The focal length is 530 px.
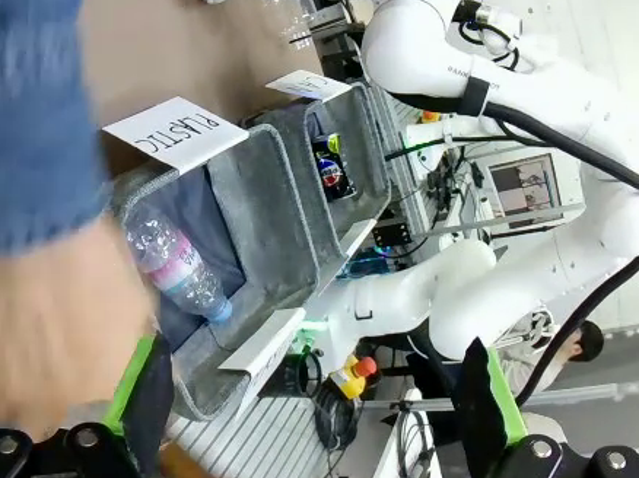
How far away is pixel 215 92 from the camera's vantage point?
2.244 ft

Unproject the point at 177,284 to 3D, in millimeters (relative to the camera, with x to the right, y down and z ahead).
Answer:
(-149, 49, 542)

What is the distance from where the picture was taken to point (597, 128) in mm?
521

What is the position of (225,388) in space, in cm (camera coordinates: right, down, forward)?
(-9.4, 15.3, 51.8)

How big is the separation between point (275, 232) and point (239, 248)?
0.05 m

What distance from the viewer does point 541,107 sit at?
516 mm

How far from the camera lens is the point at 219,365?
1.824 ft

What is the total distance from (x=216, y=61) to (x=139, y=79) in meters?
0.16

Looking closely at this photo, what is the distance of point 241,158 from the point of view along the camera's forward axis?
0.64m

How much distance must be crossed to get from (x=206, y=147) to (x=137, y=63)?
0.534ft

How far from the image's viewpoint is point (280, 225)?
0.67m

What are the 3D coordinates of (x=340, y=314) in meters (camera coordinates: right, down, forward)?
(0.036, 0.125, 0.880)

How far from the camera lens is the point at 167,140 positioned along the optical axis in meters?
0.47

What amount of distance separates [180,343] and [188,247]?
0.11 m

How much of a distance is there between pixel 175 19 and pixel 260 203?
261 millimetres

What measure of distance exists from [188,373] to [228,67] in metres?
0.42

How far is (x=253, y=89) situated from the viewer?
2.515 ft

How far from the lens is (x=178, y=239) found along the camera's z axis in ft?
1.81
